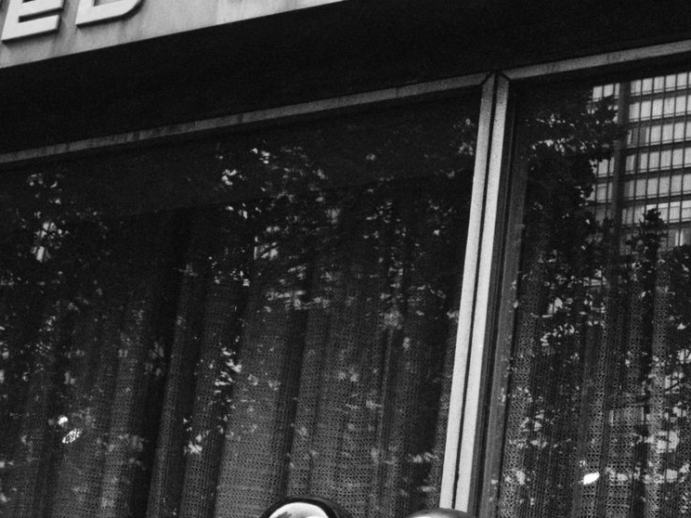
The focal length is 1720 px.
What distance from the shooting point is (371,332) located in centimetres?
612

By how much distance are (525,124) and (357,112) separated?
712 millimetres

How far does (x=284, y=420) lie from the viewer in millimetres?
6151

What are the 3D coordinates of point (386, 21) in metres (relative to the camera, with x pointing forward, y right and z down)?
(6.17, 0.15, -0.85)

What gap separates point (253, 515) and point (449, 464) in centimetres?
81

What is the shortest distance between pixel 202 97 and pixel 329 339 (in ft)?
3.87

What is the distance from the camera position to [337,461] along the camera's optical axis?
235 inches

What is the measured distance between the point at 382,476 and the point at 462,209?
39.3 inches

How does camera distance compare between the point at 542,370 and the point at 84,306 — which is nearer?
the point at 542,370

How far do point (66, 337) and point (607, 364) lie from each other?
229 cm

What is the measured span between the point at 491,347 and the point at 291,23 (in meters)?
1.41

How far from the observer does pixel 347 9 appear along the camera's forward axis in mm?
6117

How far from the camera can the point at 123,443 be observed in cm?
645

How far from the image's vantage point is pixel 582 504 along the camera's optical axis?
17.9 feet

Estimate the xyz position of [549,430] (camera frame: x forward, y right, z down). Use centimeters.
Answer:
(564, 67, 56)

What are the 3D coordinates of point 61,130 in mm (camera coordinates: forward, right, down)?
(7063, -1158, -525)

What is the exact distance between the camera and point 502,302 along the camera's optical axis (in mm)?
5881

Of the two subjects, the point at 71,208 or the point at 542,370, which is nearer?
the point at 542,370

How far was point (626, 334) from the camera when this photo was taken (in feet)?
18.5

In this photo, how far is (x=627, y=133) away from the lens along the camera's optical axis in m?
5.88
